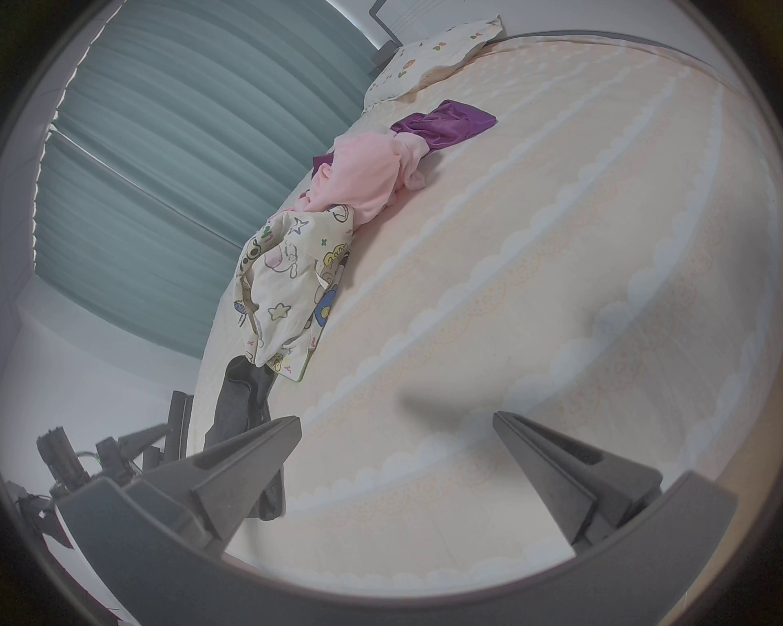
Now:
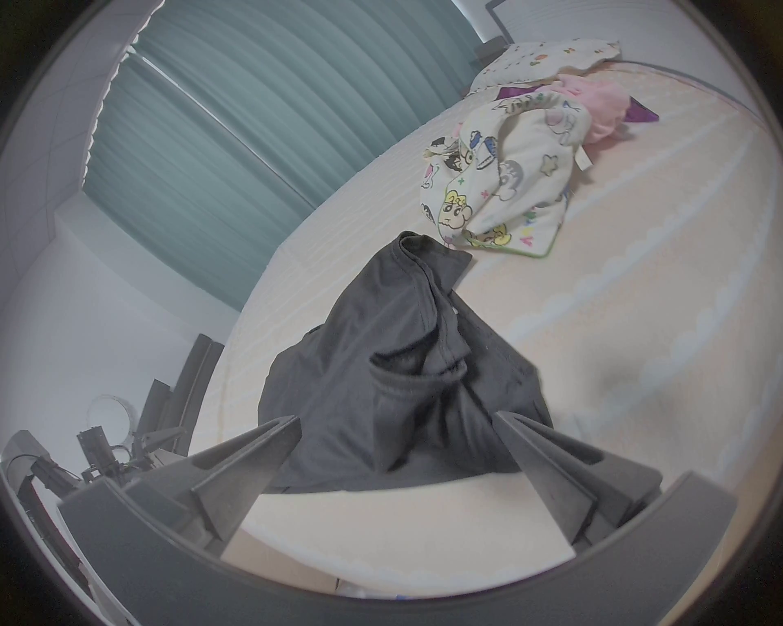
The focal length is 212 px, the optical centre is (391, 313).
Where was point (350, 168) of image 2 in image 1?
[269, 205]
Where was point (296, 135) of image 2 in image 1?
[212, 186]
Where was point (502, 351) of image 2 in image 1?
hidden
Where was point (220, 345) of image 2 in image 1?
[194, 396]
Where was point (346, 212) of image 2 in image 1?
hidden
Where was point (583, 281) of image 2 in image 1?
[308, 410]
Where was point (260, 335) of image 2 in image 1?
[207, 403]
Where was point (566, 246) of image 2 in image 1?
[311, 372]
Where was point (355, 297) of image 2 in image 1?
[224, 402]
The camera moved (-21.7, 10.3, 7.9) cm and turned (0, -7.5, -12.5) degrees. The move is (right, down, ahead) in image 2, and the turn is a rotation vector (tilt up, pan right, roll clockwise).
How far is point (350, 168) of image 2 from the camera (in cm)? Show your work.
Match in image 1: (269, 205)
Lens distortion: too large to triangulate
Estimated depth: about 130.1 cm
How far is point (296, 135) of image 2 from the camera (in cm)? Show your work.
Match in image 1: (212, 186)
Lens distortion: too large to triangulate
Estimated depth: about 107.7 cm
